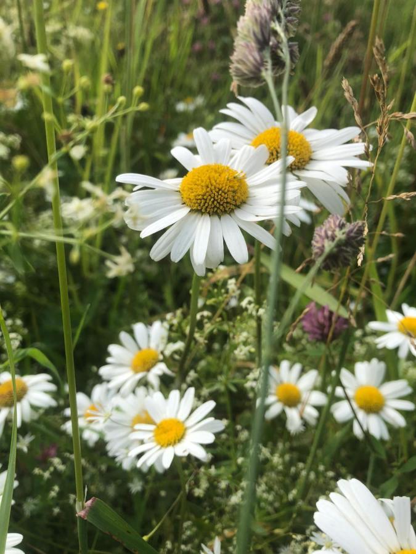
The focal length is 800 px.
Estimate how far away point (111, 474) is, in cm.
25.3
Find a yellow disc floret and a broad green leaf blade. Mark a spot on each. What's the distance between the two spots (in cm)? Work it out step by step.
Yellow disc floret: pixel (214, 189), depth ≈ 19.5 cm
Broad green leaf blade: pixel (309, 290), depth ≈ 24.2 cm
Gap in the image plane ≈ 3.9 cm
Depth gap = 24.2 - 19.5 = 4.7 cm
Total distance = √(gap in the image plane² + depth gap²) = √(3.9² + 4.7²) = 6.1 cm
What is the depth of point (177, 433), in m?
0.212
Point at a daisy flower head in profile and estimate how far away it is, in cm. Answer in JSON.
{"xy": [212, 203], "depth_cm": 19.4}
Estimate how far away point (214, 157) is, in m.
0.204
